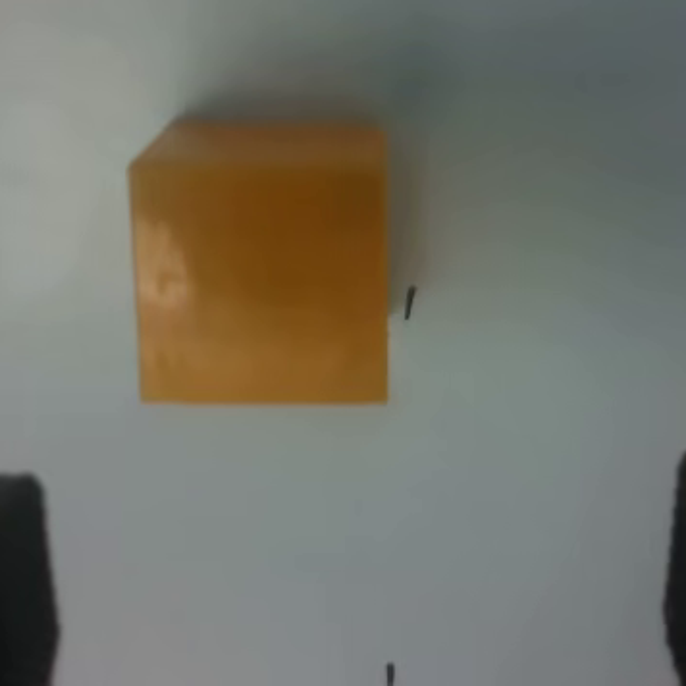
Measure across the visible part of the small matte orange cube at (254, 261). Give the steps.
True size ~ 3.8 cm
Edges: (133, 261), (388, 261)
Size in the image = 388 - 133 = 255 px
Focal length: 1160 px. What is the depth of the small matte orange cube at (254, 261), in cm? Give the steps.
Depth = focal length * true size / size in the image = 1160 * 3.8 / 255 = 17.3 cm
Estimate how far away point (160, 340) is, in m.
0.175
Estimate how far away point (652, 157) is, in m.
0.206
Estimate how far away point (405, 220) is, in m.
0.213
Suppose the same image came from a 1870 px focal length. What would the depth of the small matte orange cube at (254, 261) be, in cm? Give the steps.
Depth = focal length * true size / size in the image = 1870 * 3.8 / 255 = 27.9 cm
